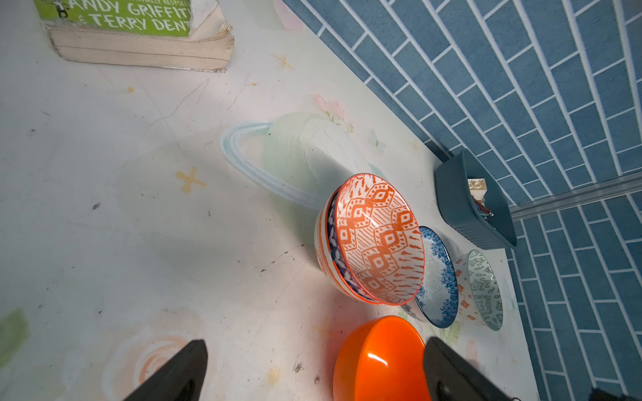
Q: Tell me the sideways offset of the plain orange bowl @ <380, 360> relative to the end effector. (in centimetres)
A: For the plain orange bowl @ <380, 360>: 7.1 centimetres to the right.
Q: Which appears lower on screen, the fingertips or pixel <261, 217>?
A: In the image, the fingertips appear lower than pixel <261, 217>.
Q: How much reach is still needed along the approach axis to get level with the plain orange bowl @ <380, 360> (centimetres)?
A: Around 8.7 centimetres forward.
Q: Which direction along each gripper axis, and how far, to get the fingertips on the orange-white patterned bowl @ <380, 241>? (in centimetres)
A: Measured from the fingertips in the tool frame, the orange-white patterned bowl @ <380, 241> lies 7.6 centimetres to the right, 5.6 centimetres down and 15.6 centimetres forward.
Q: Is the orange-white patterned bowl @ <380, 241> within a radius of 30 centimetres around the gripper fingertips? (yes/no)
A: Yes.
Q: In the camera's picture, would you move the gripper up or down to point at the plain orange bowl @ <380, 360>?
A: Looks like down.
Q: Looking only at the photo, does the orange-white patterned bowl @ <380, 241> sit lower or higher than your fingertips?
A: In the photo, the orange-white patterned bowl @ <380, 241> appears higher than the fingertips.
